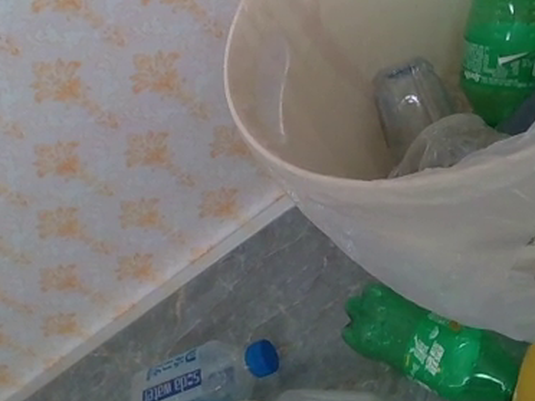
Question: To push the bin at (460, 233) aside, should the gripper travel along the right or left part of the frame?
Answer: right

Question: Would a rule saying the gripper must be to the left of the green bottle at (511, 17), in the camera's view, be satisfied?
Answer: yes

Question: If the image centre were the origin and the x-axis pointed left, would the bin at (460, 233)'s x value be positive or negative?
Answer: negative

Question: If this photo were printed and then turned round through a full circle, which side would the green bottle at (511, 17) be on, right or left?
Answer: right

